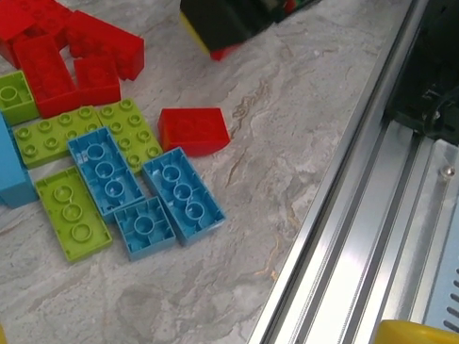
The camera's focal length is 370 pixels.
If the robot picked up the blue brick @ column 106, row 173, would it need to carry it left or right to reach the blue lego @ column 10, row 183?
left
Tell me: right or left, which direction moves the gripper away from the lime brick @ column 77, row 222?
right
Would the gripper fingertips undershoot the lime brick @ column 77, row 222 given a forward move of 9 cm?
yes
